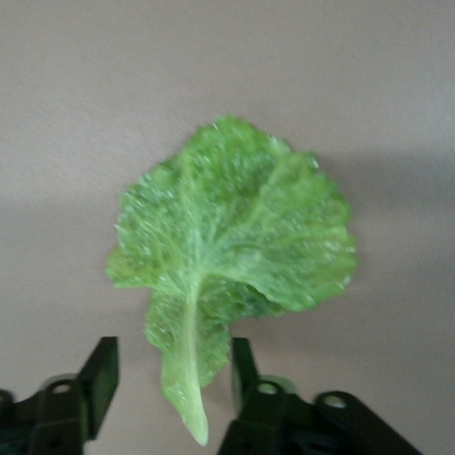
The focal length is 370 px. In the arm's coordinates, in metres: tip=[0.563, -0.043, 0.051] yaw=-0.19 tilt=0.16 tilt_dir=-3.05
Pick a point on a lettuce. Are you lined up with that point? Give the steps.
Lettuce: pixel (232, 227)
Going straight down, the gripper lands at: (189, 334)
Error right in the image ≈ 0.024 m
Error up in the image ≈ 0.060 m
Image right, in the arm's axes = (cos(yaw), sin(yaw)) = (cos(-0.19), sin(-0.19)) = (0.982, -0.189)
Image up, in the arm's axes = (-sin(yaw), cos(yaw)) = (0.189, 0.982)
Move = error right × image right + error up × image up = 0.024 × (0.982, -0.189) + 0.060 × (0.189, 0.982) = (0.035, 0.054) m
New position = tip + move = (0.563, -0.043) + (0.035, 0.054) = (0.598, 0.011) m
Distance to move = √(0.035² + 0.054²) = 0.064 m
Lined up (within 0.02 m)? 0.064 ≥ 0.02, so no
